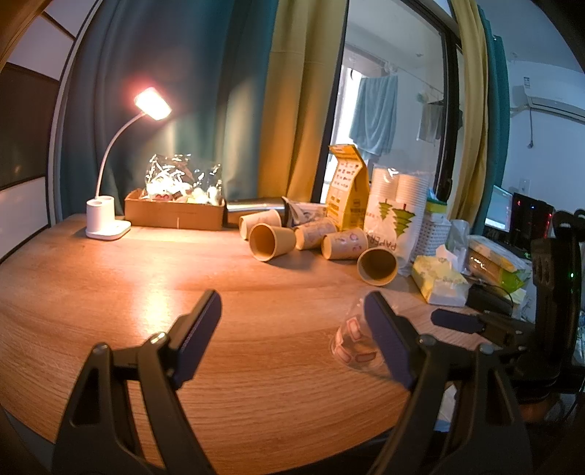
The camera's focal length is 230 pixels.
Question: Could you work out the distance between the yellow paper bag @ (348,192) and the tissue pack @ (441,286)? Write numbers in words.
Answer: thirteen inches

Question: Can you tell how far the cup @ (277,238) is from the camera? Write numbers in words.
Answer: sixteen inches

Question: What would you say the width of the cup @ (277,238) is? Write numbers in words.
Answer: four inches

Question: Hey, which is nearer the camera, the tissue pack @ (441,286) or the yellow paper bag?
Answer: the tissue pack

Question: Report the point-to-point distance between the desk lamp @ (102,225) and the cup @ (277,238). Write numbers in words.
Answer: fifteen inches

